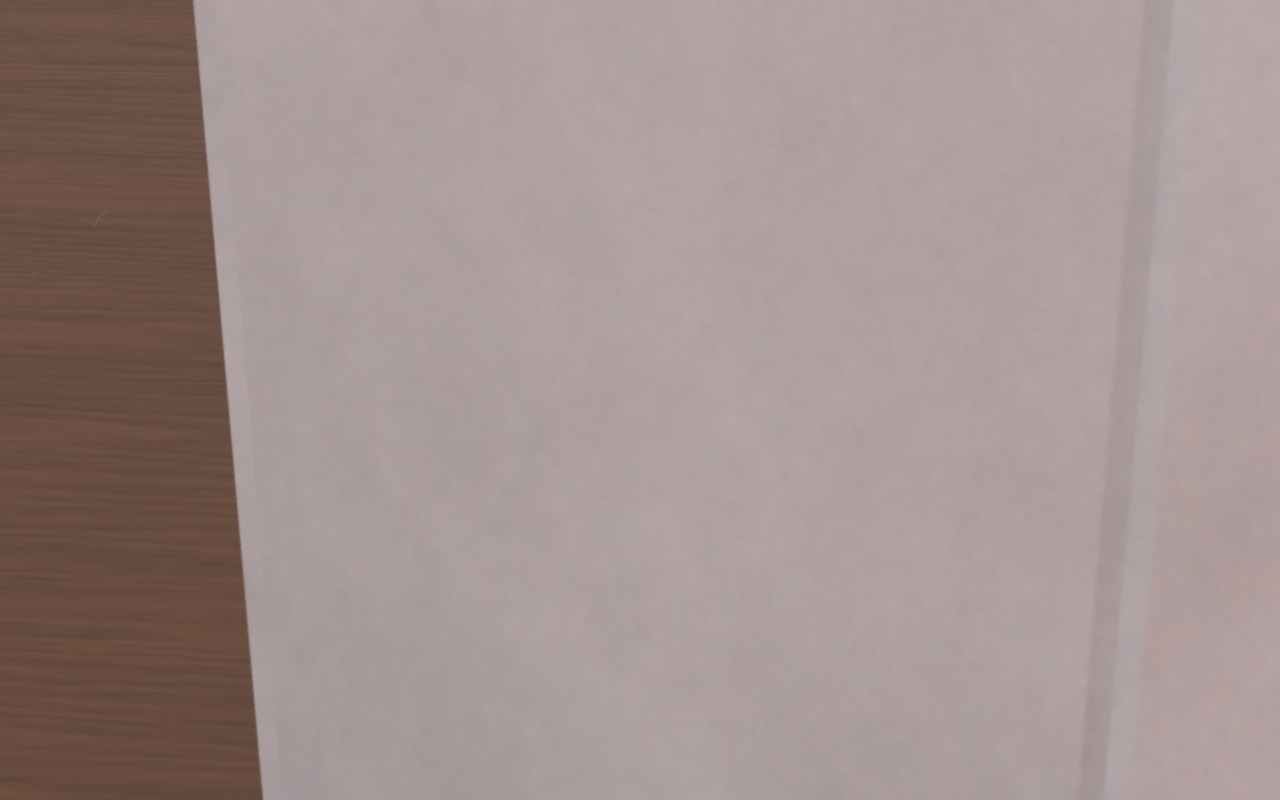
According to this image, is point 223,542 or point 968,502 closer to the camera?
point 968,502

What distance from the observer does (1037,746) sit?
300 mm

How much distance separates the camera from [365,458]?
15.01 inches

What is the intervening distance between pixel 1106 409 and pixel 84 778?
243mm

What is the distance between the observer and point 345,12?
0.350 metres

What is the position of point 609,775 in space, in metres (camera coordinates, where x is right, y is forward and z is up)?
(-0.004, 0.363, -0.051)

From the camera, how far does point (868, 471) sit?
0.305 m

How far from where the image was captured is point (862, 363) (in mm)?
300

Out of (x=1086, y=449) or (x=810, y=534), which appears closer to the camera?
(x=1086, y=449)

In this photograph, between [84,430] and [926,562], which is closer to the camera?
[926,562]

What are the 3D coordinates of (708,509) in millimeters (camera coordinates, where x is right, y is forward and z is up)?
(8, 329, -13)

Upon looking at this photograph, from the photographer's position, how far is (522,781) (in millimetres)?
379

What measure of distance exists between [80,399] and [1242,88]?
37.1 cm

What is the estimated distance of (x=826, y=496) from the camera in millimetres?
312

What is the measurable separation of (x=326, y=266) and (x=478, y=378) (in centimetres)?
3.2

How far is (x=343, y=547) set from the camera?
15.49 inches

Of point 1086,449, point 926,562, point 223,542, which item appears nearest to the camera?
point 1086,449

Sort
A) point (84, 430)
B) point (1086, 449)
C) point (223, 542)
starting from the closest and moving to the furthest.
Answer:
point (1086, 449)
point (223, 542)
point (84, 430)

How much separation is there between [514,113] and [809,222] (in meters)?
0.049

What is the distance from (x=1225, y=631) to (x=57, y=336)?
1.228 feet

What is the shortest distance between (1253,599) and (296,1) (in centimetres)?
14.7

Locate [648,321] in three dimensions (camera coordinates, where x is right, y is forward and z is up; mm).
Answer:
(1, 325, 9)

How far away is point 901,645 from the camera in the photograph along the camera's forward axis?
1.020ft
